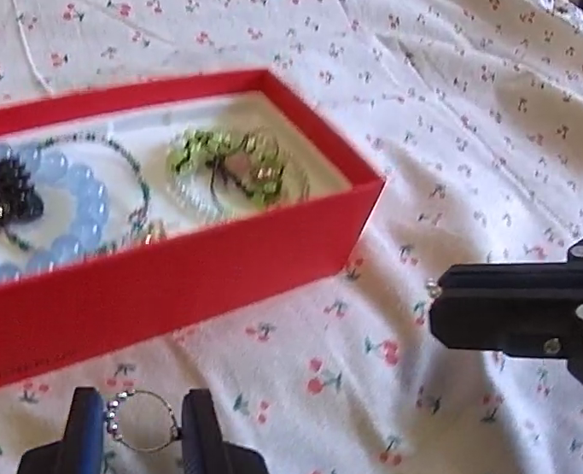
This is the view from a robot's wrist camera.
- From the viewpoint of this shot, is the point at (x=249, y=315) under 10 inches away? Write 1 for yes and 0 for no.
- 1
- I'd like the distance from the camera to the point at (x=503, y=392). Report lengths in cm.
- Looks like 20.9 centimetres.
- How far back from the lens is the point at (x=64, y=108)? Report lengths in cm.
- Looks like 20.2 centimetres.
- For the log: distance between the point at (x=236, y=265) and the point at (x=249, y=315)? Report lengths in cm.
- It's about 3.2 centimetres.
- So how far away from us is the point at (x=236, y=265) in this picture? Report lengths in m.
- Close to 0.192 metres.
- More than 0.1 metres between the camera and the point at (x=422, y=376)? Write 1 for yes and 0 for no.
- 1
